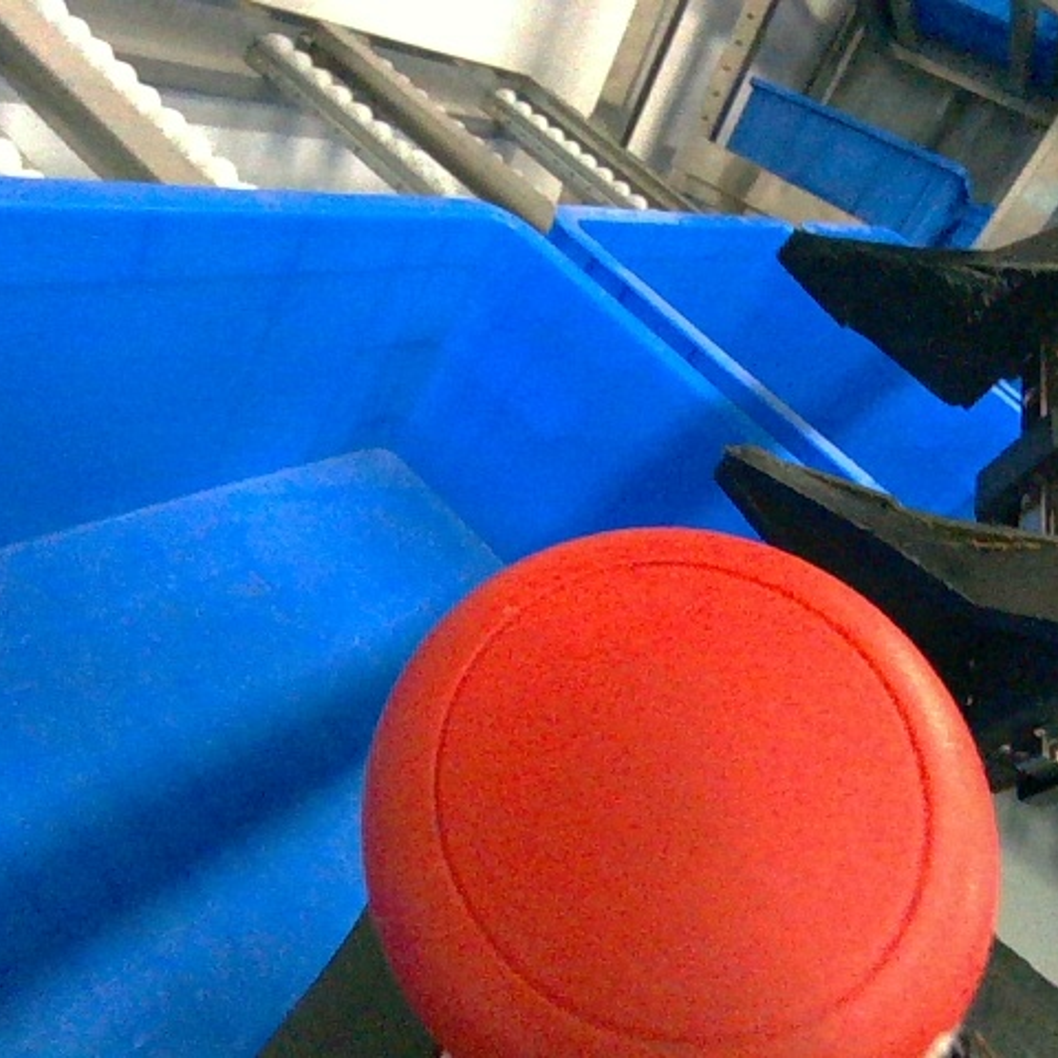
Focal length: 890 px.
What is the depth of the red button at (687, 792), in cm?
6.4
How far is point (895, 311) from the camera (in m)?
0.254
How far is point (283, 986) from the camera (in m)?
0.302
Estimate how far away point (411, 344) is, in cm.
46.7
